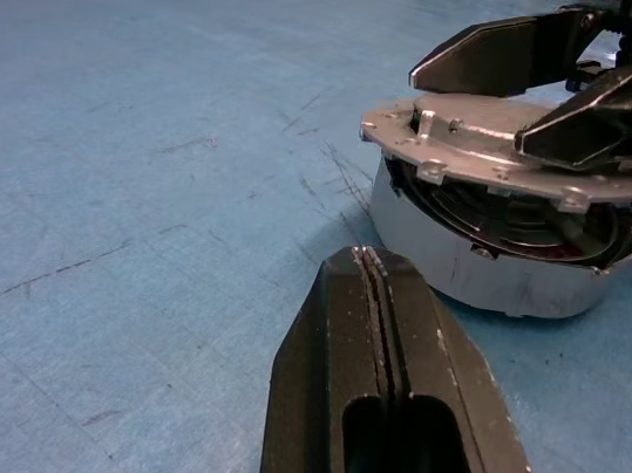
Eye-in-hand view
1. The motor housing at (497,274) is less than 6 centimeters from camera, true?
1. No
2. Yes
1. No
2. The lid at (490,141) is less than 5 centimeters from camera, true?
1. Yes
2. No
2. No
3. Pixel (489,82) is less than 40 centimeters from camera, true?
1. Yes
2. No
1. Yes
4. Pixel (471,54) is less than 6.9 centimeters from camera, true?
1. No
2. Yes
1. No
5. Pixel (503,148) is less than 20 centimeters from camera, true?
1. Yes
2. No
1. Yes
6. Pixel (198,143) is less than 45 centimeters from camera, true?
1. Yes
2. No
1. Yes
